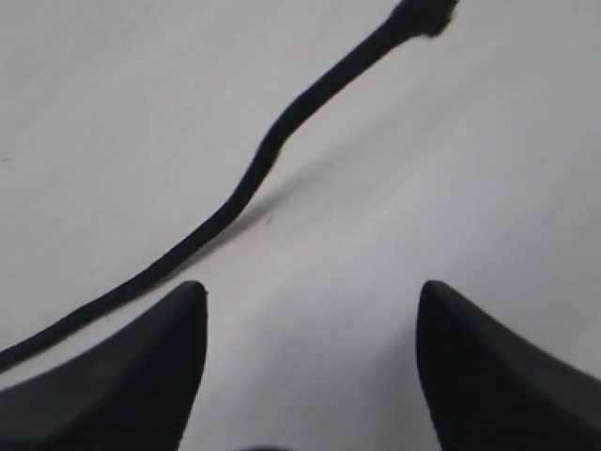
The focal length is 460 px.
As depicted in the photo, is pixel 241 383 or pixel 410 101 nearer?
pixel 241 383

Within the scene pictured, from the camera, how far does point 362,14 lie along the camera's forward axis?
22.0 cm

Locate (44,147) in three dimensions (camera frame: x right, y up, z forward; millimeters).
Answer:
(-122, 28, 223)

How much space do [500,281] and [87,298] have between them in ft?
0.546

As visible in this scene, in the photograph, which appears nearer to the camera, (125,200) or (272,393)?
(272,393)

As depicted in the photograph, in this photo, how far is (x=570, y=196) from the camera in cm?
18.2

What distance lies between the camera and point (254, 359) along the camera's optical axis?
0.588ft

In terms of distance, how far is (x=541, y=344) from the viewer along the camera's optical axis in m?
0.168

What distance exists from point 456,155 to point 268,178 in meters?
0.080

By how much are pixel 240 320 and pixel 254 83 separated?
0.356 ft

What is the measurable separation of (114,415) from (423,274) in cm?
13.7

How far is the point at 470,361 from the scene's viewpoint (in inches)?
3.46

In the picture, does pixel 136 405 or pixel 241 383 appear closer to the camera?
pixel 136 405

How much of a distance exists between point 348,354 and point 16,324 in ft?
0.457

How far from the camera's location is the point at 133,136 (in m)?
0.218

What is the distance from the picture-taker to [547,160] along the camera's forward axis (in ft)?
0.613

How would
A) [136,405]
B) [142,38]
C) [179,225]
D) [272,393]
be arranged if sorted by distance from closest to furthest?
[136,405], [272,393], [179,225], [142,38]

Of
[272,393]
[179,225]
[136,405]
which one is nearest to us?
[136,405]

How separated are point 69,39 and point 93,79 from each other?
0.030 metres

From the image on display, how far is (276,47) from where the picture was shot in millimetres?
222

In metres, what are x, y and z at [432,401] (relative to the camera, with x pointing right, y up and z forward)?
(0.031, -0.046, 0.109)

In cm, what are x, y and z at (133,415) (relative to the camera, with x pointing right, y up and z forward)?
(-2.6, -3.3, 7.3)

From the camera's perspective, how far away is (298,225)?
0.636ft
